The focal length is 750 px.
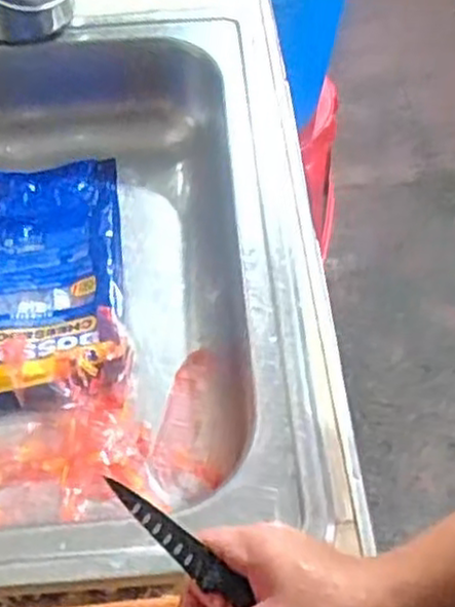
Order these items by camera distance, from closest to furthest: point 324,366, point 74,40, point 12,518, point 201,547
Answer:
point 201,547
point 324,366
point 12,518
point 74,40

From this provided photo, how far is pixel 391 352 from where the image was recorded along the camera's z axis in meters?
1.566

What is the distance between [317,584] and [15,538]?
231mm

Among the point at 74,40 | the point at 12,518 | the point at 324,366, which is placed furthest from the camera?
the point at 74,40

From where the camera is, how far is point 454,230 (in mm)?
1686

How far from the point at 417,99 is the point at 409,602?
1594mm

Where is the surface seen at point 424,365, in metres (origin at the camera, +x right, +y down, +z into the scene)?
(0.405, 0.124, 1.570)

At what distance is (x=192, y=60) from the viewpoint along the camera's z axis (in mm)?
838

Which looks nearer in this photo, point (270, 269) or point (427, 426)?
point (270, 269)

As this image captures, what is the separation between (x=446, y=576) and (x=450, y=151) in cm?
150.1

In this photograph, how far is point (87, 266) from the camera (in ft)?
2.714

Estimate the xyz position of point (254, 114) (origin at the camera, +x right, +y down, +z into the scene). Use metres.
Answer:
(0.029, -0.204, 0.795)

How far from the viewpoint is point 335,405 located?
610mm

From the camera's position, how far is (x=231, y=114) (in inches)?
31.99

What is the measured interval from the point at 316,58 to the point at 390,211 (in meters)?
0.694

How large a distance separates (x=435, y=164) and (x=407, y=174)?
0.252 ft

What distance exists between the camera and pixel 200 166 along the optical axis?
0.874 meters

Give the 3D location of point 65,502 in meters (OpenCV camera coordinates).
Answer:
(-0.145, 0.176, 0.695)

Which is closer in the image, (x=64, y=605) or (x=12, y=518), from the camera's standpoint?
(x=64, y=605)

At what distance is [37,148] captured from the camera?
899mm

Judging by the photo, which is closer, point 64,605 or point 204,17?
point 64,605

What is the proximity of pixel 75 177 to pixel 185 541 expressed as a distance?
20.62 inches

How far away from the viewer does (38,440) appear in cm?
73.2
